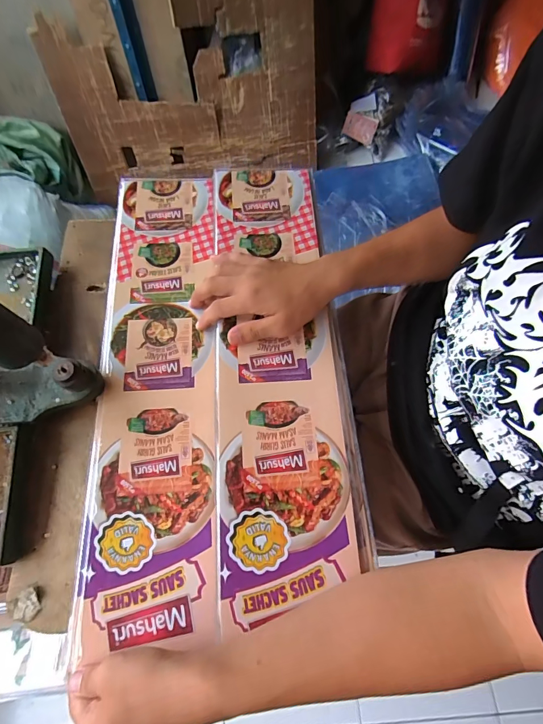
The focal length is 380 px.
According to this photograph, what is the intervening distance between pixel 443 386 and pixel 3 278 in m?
0.553

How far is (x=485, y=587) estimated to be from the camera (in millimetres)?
278

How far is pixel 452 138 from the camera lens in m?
1.532

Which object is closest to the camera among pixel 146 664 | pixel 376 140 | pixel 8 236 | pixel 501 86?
pixel 146 664

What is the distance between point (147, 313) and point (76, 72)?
113.4cm

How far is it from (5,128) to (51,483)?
4.517ft

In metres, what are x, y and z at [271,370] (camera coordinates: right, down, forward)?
(0.000, 0.009, 0.419)

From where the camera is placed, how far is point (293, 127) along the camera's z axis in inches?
54.23

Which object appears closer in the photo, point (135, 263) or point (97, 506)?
point (97, 506)

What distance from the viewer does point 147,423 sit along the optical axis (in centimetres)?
41.7

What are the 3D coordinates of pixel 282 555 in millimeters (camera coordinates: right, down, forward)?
(10, 181, 352)

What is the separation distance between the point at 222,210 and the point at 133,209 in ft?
0.416

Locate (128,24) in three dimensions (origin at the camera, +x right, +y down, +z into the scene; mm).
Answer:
(-435, -1026, 1146)

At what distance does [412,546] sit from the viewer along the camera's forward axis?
46.9 centimetres

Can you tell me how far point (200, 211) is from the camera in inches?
20.66

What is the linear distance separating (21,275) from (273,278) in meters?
0.321

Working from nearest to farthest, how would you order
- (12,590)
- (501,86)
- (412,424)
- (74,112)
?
(12,590)
(412,424)
(74,112)
(501,86)

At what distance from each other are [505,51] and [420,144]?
72.8 cm

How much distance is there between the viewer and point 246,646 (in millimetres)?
291

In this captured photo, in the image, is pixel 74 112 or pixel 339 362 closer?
pixel 339 362

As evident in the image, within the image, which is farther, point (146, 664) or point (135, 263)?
point (135, 263)

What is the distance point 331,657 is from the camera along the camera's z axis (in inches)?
10.67

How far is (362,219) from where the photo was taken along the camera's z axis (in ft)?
4.280
